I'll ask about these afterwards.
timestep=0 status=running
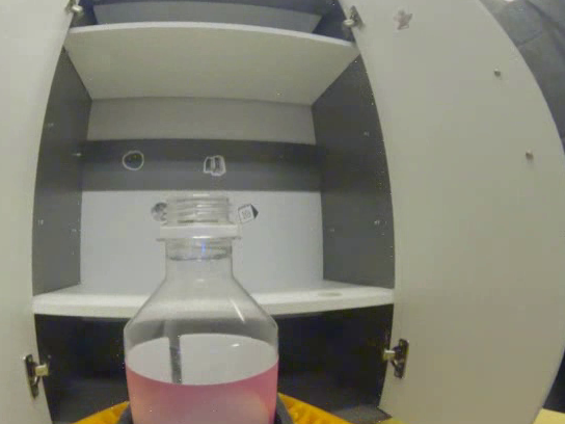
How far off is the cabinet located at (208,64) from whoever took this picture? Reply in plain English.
0.559 metres from the camera.
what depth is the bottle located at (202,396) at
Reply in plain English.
0.082 metres from the camera.
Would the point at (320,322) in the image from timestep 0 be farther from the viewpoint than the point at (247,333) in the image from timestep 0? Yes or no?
yes
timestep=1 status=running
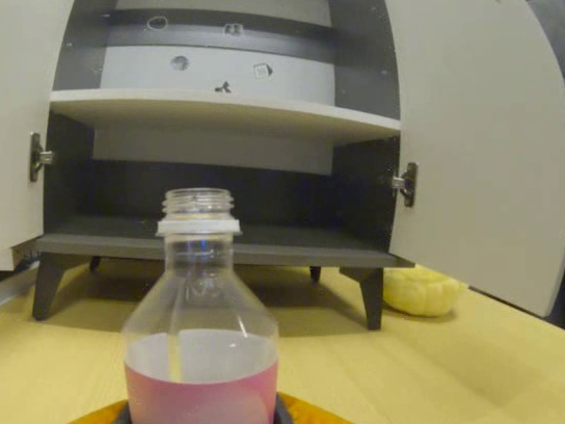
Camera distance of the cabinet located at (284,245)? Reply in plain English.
Looks like 0.428 metres.
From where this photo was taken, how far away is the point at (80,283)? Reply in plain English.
0.481 metres from the camera.
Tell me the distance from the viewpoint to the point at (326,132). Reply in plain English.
Close to 0.518 metres.
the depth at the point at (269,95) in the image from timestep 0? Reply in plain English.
Somewhere near 0.705 metres.
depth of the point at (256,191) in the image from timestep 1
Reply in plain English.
Roughly 0.625 metres.
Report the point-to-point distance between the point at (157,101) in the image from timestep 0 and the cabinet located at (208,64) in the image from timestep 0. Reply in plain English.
Straight line: 0.175 metres.
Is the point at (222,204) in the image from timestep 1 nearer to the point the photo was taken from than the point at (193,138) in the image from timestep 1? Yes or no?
yes
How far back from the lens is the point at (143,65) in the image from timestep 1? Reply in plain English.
It's roughly 0.592 metres from the lens.
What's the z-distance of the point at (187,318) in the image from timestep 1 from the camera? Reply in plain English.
0.094 metres, roughly.
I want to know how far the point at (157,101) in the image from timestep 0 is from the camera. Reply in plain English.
It's 0.659 metres away.
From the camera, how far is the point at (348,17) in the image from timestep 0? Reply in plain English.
Estimated at 0.522 metres.
